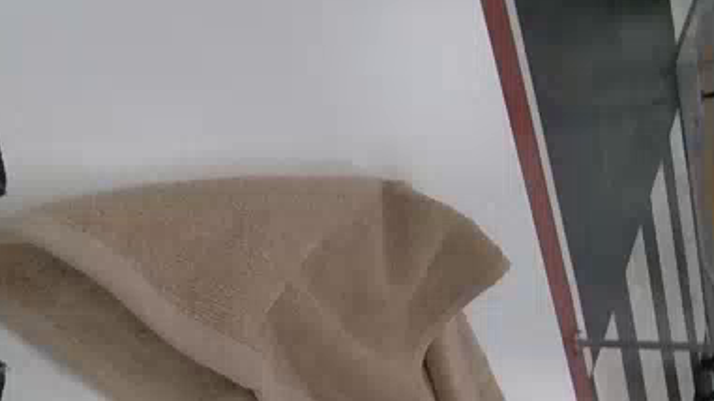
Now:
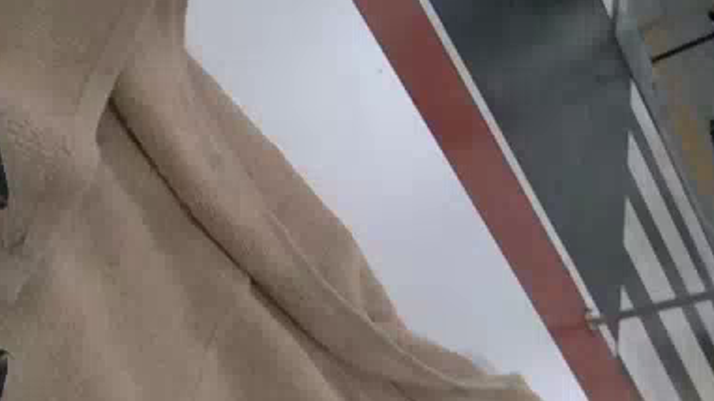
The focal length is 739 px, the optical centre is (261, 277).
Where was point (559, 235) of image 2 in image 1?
[571, 255]
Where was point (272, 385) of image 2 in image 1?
out of view
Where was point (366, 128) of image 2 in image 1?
[519, 302]
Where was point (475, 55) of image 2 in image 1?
[543, 69]
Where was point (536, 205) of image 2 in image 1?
[559, 224]
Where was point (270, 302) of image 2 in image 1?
out of view
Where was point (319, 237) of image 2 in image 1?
out of view
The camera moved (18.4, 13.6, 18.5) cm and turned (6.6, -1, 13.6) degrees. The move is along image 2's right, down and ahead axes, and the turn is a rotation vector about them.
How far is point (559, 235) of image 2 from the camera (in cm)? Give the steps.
Match in image 1: (571, 255)
Lens distortion: small
With the camera's turn undone = (571, 255) rotated by (-6.6, 1, -13.6) degrees = (581, 265)
Disparity in y = 265 - 235 = 30 px
Pixels from centre = 265 - 277 = -12 px
Depth = (focal length * move down - pixels from centre * move ahead) / disparity = (739 * 13.6 - (-12) * 18.5) / 30 = (10050.4 - (-222)) / 30 = 10272.4 / 30 = 342.4 cm
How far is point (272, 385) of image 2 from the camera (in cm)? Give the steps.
Match in image 1: out of view, so can't triangulate
Depth by eye: about 30.2 cm
